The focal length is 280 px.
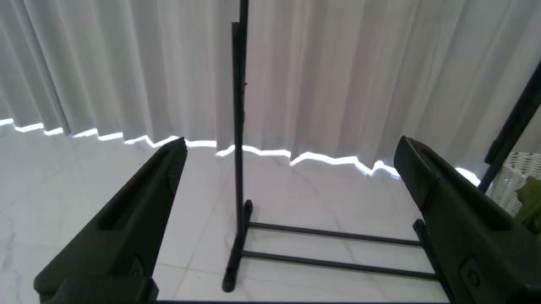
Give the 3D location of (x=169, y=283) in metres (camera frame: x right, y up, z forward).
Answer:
(-0.317, -0.407, 0.848)

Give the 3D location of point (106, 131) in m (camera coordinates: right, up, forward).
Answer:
(-0.953, 0.132, 1.568)

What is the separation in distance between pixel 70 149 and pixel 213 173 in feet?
2.635

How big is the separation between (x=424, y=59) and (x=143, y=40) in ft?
4.346

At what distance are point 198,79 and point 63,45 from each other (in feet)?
2.279

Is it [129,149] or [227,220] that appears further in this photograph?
[129,149]

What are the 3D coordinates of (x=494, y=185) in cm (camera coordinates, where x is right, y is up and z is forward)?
(64.2, -9.1, 77.7)

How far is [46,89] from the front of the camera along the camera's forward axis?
1.434m

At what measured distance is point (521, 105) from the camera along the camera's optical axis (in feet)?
2.212

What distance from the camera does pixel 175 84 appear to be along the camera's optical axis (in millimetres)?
1439

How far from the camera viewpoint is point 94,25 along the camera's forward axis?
1.294m

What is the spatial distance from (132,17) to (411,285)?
1.582m

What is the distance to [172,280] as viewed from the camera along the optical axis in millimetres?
857

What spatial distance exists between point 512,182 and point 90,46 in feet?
5.811

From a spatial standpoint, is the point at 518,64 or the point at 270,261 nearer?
the point at 270,261

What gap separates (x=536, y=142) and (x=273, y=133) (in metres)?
1.304

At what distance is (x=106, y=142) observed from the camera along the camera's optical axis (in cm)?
152.3

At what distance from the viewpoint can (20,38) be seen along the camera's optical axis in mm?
1325

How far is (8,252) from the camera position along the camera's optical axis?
905 millimetres

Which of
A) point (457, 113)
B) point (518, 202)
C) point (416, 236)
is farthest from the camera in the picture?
point (457, 113)

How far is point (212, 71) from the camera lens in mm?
1348

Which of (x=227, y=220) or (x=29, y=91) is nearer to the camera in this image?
(x=227, y=220)

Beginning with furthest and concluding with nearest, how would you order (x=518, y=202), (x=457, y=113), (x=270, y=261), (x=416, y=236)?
(x=457, y=113) → (x=416, y=236) → (x=270, y=261) → (x=518, y=202)
